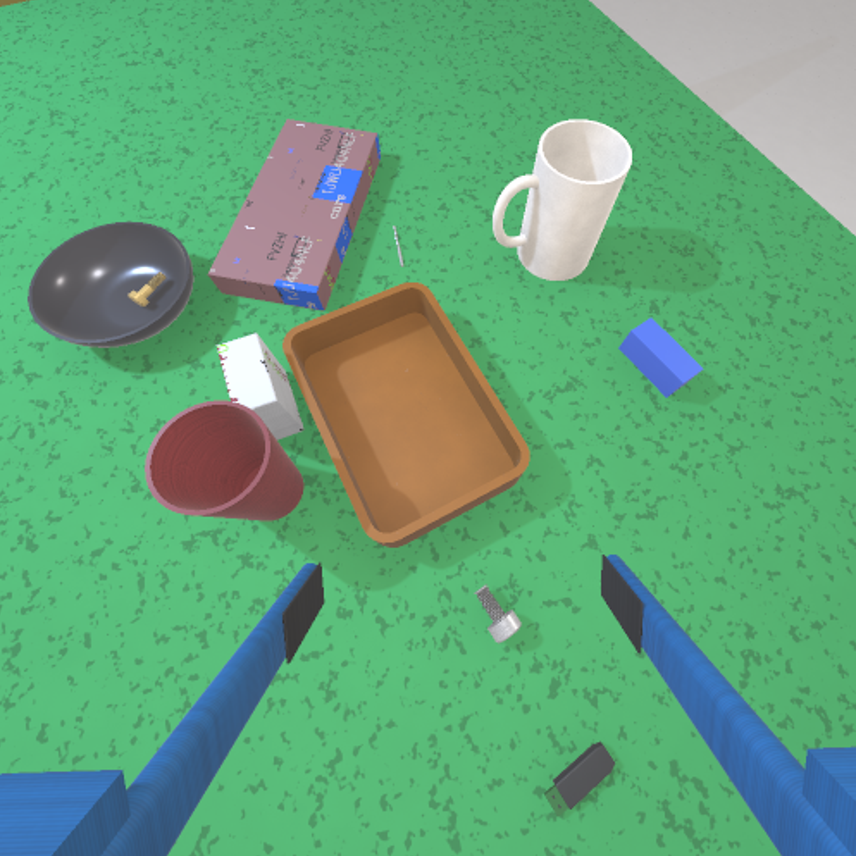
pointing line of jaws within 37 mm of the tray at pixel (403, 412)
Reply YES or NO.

NO

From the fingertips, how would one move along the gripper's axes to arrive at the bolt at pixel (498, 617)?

right by 29 mm, down by 123 mm and forward by 170 mm

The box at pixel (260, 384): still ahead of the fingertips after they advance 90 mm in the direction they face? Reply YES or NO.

YES

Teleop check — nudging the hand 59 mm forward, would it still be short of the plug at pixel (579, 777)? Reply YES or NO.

YES

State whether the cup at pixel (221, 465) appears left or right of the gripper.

left

